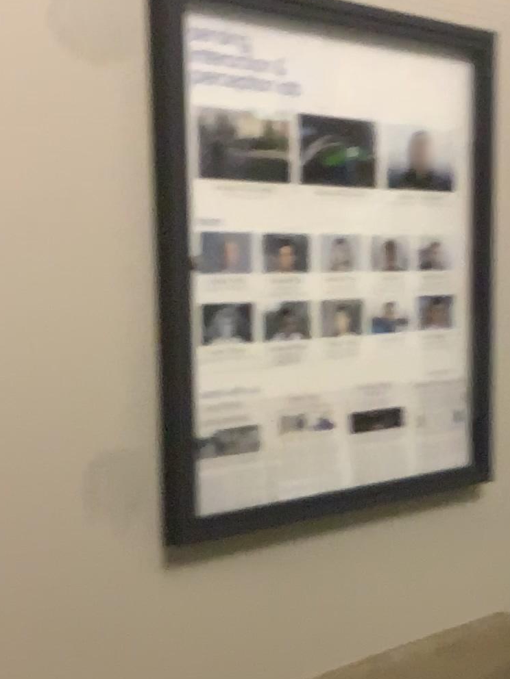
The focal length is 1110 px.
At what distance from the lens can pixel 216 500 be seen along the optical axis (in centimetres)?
231

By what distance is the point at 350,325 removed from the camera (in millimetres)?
2526

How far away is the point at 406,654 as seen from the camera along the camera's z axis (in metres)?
2.66

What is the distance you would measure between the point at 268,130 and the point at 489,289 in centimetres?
80

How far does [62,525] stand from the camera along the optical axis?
210 cm

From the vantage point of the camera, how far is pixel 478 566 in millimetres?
2862

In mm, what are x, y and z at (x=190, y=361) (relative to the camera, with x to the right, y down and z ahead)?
(-129, 45, 2257)

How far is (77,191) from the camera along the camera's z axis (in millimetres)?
2097

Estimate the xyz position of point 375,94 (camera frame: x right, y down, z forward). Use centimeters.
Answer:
(28, -56, 254)

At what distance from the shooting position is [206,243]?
2278 mm

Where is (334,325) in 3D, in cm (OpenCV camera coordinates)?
(18, -3, 250)

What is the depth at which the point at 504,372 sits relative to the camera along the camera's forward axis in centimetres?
289

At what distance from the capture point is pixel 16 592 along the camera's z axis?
6.70 ft
